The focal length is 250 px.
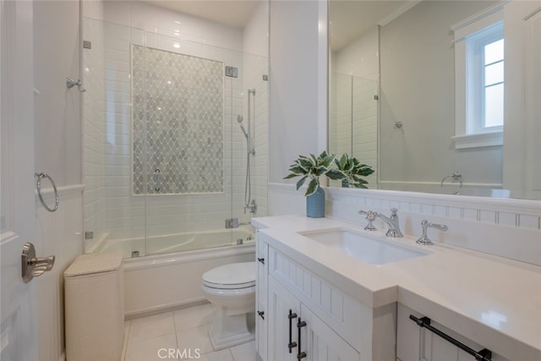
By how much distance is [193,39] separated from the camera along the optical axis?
9.46ft

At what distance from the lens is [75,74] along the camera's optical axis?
1717mm

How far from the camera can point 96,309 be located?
1.39 m

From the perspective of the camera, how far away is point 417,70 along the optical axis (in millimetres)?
1188

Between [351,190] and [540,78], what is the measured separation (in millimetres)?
852

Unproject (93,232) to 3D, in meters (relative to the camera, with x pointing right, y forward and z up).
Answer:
(-1.43, 1.99, -0.42)

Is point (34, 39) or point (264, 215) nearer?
point (34, 39)

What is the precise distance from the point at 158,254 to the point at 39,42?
1545 mm

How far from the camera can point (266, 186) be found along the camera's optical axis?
2504 mm

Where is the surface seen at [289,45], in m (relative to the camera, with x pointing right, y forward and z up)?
(0.16, 2.12, 1.16)

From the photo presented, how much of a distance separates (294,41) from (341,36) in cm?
56

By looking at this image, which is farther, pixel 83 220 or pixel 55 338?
pixel 83 220

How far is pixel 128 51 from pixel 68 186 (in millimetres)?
1580

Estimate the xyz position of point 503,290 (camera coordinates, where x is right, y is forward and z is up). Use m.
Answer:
(0.56, 0.59, -0.26)

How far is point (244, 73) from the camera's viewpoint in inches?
108

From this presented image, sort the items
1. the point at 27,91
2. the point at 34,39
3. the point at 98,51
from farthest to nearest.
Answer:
the point at 98,51 → the point at 34,39 → the point at 27,91

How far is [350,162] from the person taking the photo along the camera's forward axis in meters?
1.51

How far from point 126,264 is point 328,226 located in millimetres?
1588

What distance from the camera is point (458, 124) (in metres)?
1.01

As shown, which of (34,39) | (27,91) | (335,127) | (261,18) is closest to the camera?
(27,91)

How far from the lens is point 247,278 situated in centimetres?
161

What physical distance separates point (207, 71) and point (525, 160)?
274 centimetres

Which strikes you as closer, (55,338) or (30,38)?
(30,38)
